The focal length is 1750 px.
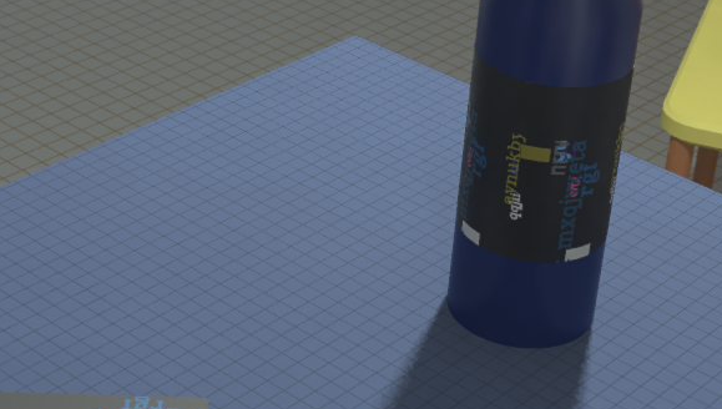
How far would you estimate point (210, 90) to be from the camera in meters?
2.875

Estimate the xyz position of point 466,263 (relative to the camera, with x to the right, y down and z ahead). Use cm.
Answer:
(4.1, 2.3, 68.5)

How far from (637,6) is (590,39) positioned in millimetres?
25

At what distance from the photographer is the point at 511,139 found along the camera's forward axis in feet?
2.118

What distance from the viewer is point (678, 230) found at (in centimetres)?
77.5

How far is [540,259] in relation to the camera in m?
0.667

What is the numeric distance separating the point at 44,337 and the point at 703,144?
1318 millimetres

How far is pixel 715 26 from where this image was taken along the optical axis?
2.104 meters

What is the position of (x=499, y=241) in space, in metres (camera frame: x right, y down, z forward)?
(0.053, 0.014, 0.668)

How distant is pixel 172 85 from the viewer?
2882mm

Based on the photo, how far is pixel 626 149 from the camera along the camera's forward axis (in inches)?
110.15

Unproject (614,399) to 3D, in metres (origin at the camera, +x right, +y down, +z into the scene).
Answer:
(0.096, 0.074, 0.664)

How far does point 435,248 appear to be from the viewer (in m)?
0.748

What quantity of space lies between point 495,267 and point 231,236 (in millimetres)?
129

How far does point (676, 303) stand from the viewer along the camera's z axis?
72.4 centimetres
